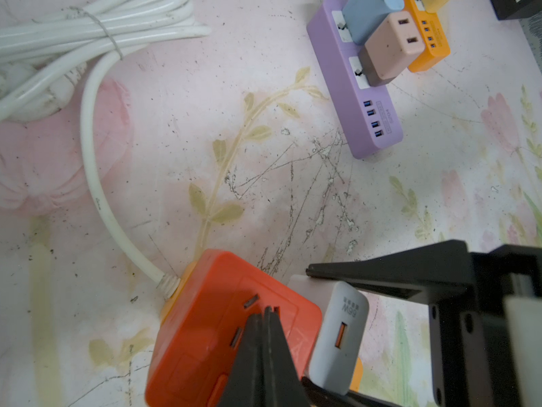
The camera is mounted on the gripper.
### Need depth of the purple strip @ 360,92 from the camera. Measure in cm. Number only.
23.5

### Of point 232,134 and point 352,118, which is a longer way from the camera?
point 352,118

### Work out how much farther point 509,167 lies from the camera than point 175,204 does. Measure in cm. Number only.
21.4

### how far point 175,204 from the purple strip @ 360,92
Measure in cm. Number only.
20.6

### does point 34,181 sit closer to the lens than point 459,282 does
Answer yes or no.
no

